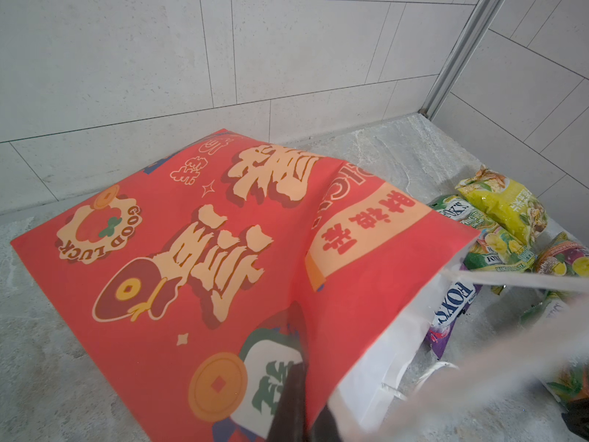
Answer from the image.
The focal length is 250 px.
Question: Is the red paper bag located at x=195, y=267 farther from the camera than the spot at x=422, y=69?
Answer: No.

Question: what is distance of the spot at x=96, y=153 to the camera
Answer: I'd estimate 35.9 cm.

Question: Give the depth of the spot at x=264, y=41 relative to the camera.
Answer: It's about 35.7 cm away.

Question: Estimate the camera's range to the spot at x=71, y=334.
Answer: 24.8 cm from the camera.

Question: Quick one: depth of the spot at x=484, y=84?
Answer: Roughly 57.5 cm from the viewpoint.

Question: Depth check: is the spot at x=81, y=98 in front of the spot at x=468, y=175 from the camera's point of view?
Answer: Yes.

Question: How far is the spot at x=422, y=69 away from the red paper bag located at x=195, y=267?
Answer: My estimate is 62.7 cm.

